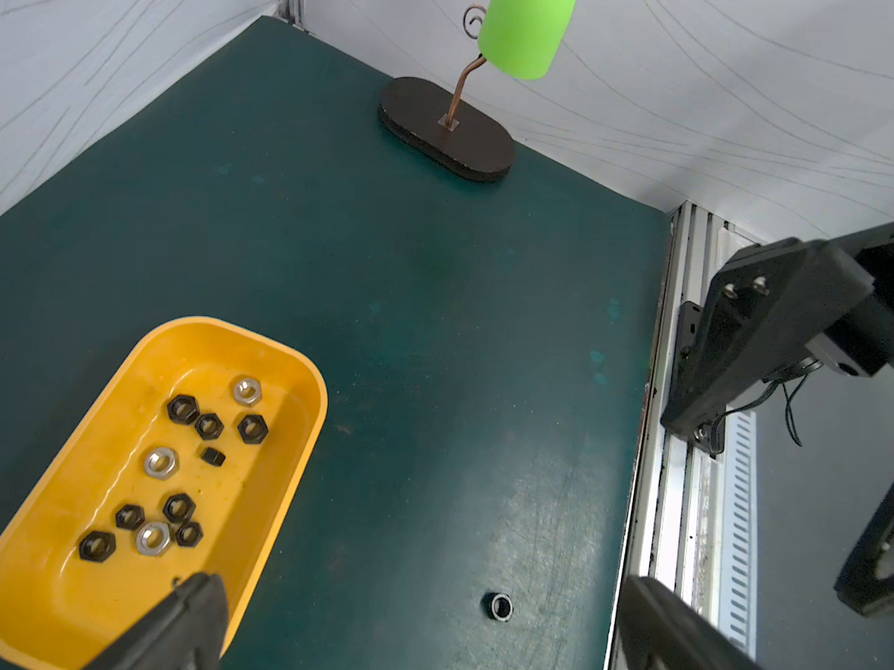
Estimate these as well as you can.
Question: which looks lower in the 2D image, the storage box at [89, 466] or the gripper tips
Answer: the gripper tips

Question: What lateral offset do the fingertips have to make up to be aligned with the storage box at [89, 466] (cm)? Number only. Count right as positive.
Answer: -26

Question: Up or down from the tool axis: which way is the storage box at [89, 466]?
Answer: down

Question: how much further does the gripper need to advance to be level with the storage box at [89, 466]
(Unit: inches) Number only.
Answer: 8

